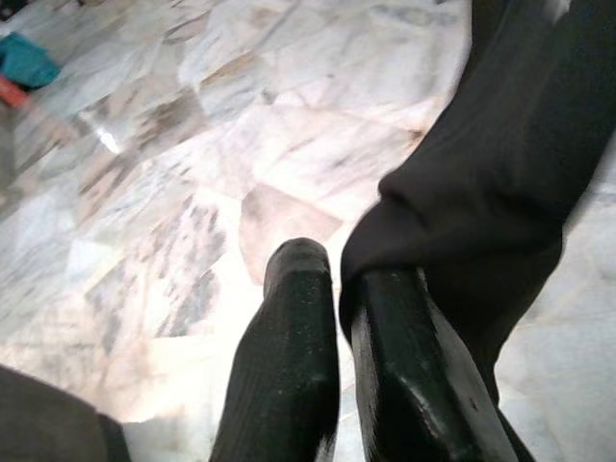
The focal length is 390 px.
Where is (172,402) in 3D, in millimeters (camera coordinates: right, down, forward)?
(-304, 369, 863)

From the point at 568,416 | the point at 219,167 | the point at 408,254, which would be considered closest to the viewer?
the point at 408,254

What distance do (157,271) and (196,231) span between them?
15.4 cm

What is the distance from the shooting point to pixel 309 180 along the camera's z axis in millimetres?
1050

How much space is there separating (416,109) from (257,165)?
1.551 feet

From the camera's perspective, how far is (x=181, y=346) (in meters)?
0.93

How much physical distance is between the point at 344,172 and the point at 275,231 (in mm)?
232

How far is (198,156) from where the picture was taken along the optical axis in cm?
130.1

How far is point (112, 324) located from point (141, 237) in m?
0.27

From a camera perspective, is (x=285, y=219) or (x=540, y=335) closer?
(x=540, y=335)

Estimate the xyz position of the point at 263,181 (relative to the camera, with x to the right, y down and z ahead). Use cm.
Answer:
(-13.6, -15.0, 111.9)

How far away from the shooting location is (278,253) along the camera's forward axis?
97mm

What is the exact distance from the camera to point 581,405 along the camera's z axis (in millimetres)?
609

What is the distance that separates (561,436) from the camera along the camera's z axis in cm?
59.9

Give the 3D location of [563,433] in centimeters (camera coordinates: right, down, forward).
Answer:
(38.4, 30.2, 59.9)

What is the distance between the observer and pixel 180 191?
1240mm

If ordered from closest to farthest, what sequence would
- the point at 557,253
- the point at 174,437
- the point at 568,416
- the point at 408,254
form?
the point at 408,254, the point at 557,253, the point at 568,416, the point at 174,437

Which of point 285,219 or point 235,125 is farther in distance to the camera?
point 235,125

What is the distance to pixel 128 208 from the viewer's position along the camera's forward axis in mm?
1301

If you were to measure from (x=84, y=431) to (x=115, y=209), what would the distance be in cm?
75.2

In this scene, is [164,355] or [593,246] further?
[164,355]

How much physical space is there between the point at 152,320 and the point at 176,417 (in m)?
0.26

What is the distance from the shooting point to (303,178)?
1063 mm
